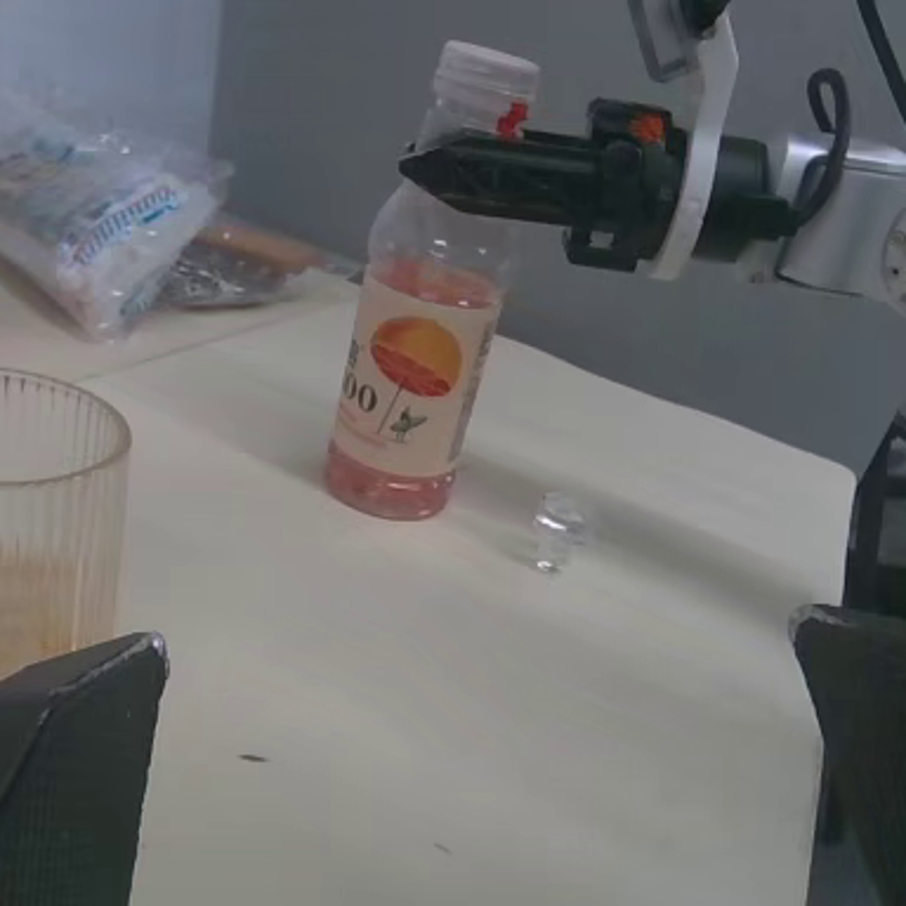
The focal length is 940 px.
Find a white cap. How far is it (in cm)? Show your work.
Pixel: (477, 76)
Edge pixels: (440, 66), (536, 91)
Size in pixels = sqrt((536 - 440)^2 + (91 - 66)^2) = 99 px
Actual size: about 4.0 cm
Distance = focal length * actual size / size in pixels = 940 * 4.0 / 99 = 38.0 cm
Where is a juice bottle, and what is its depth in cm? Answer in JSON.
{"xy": [440, 265], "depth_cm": 38.8}
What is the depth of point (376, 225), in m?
0.41
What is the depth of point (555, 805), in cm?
29.5
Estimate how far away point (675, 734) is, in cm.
34.3
